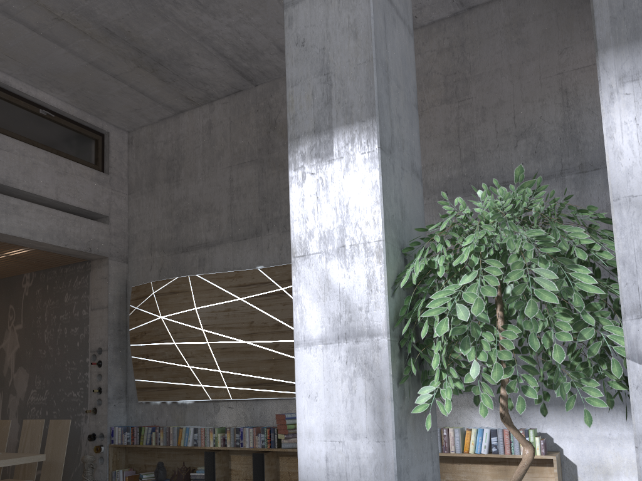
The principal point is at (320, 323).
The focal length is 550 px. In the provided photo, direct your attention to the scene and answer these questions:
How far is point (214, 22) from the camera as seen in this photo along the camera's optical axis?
18.2ft

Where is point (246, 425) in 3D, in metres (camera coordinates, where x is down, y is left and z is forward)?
(1.19, 0.86, 6.40)

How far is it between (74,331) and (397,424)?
21.8ft

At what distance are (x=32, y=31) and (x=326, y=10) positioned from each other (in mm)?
4775

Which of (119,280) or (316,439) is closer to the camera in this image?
(316,439)

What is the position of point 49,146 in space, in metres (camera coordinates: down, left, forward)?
(-2.17, 3.35, 6.77)

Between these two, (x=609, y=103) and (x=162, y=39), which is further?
(x=162, y=39)

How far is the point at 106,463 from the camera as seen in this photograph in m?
7.01

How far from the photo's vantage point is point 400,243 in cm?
216

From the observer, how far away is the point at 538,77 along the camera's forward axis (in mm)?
5114

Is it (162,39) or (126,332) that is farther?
(126,332)

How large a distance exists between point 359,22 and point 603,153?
3530 mm

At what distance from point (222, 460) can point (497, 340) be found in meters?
5.18

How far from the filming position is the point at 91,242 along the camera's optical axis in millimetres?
7092

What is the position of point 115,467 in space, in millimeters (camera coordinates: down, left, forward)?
(1860, 2645, 7082)

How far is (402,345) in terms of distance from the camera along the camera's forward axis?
6.82 ft

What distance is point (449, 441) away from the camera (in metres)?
4.96

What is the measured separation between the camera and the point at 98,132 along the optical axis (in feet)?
24.5

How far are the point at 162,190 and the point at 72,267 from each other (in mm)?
1697

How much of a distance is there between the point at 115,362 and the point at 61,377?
956mm

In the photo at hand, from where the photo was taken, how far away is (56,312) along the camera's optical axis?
775 centimetres

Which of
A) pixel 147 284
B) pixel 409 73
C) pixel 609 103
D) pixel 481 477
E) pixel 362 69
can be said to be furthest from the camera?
pixel 147 284

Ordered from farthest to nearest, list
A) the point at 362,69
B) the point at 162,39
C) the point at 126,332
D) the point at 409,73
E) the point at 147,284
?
the point at 126,332 > the point at 147,284 > the point at 162,39 > the point at 409,73 > the point at 362,69
